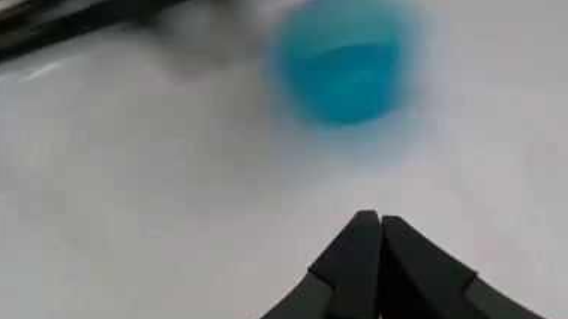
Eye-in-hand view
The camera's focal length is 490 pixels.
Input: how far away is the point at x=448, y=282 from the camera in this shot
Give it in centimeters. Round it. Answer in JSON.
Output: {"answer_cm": 7}
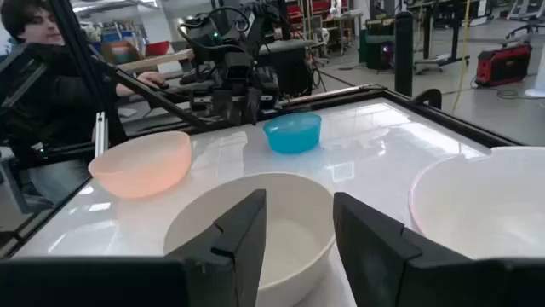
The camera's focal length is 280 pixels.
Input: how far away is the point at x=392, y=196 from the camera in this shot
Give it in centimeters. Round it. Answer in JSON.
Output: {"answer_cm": 34}
